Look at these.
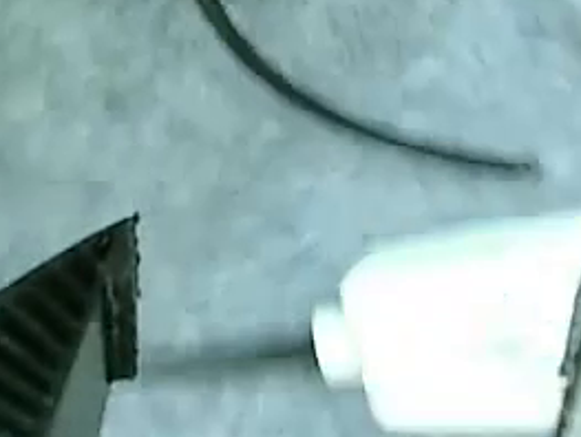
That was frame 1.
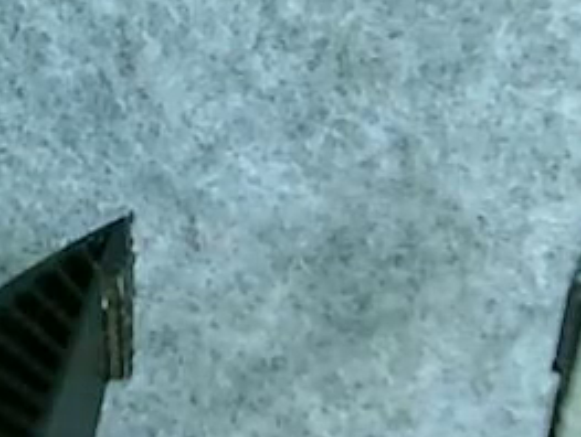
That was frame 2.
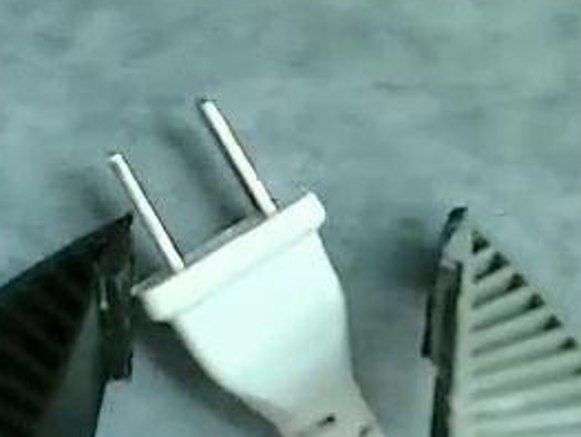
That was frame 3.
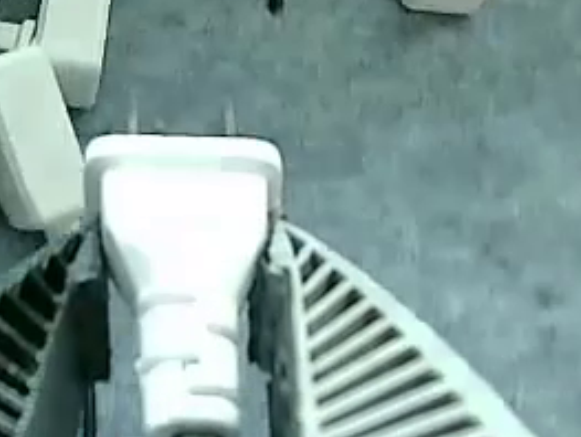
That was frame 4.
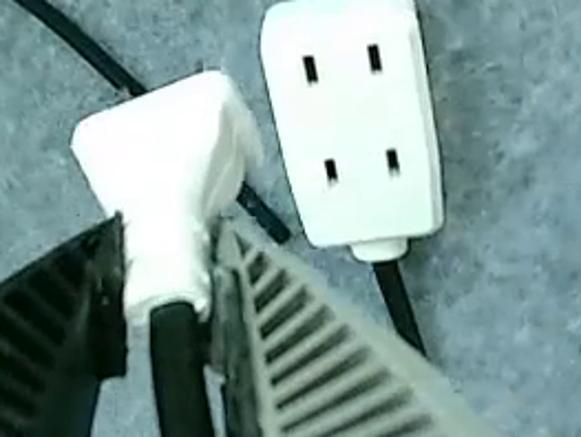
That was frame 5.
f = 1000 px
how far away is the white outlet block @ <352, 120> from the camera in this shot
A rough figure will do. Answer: 8 in
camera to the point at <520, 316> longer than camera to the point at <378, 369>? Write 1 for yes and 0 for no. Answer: 1
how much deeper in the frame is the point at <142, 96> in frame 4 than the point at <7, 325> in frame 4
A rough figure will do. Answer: 9 in
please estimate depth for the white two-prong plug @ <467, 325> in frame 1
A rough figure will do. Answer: 7 in
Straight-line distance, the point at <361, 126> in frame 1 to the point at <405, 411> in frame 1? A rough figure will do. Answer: 2 in
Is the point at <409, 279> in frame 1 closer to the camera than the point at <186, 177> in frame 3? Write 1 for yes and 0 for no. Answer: 0
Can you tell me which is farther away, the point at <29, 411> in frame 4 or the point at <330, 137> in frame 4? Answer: the point at <330, 137> in frame 4
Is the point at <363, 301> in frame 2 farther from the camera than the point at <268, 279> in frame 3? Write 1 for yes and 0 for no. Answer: 1
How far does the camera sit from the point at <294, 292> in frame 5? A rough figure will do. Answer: 5 in
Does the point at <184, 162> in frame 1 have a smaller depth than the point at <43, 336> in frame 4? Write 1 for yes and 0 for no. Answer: 0
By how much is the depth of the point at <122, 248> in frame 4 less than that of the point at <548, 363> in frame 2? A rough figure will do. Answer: 1 in
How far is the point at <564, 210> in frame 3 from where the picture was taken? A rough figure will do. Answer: 5 in
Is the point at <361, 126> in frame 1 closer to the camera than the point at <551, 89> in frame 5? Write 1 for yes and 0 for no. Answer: 1
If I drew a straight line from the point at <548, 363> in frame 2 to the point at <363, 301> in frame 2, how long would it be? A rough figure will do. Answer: 1 in
